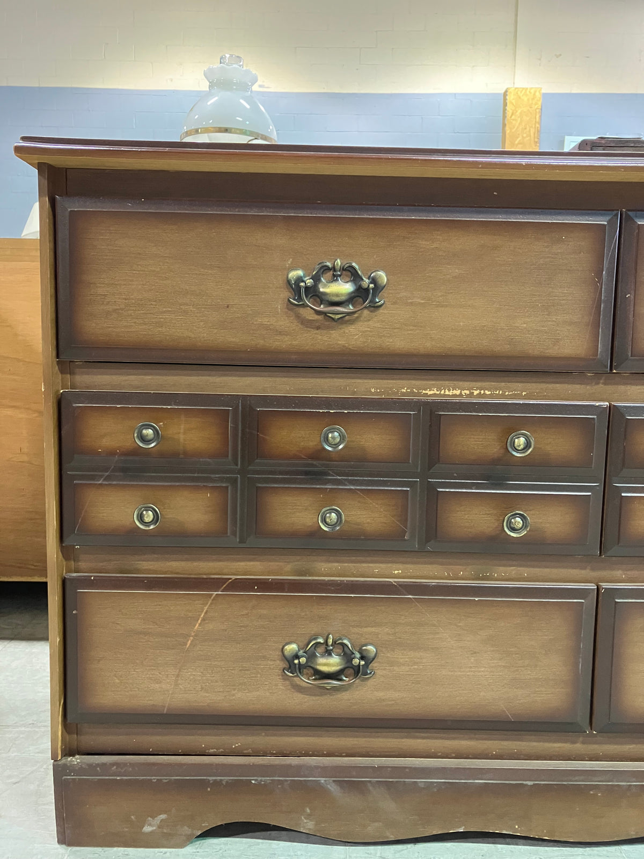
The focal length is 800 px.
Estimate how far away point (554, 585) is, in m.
0.912
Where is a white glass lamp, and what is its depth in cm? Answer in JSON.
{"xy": [229, 107], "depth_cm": 129.1}
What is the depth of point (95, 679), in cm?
91.8
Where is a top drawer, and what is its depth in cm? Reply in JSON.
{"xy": [258, 322], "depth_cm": 89.2}
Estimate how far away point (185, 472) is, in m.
0.900
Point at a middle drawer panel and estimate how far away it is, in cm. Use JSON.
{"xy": [331, 473], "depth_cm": 90.3}
